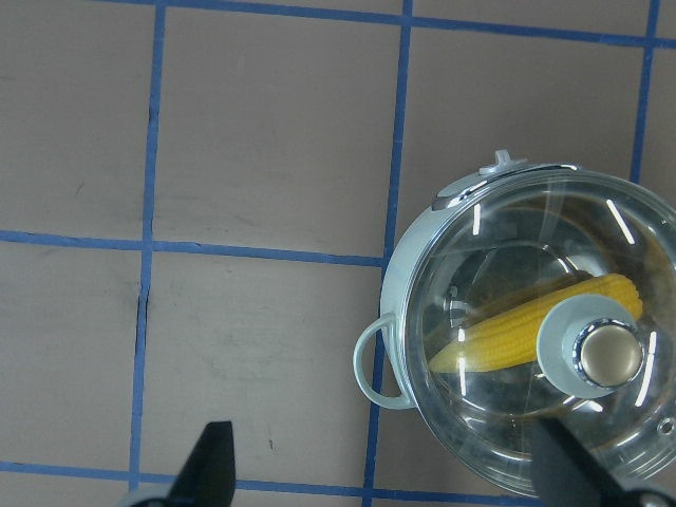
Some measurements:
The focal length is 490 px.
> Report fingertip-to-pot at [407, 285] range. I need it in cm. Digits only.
20.5
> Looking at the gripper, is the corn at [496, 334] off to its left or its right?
right
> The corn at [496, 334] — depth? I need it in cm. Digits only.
40.9
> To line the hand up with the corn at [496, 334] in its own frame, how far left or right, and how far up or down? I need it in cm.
right 11.8; down 3.5
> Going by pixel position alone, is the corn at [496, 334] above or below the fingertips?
above
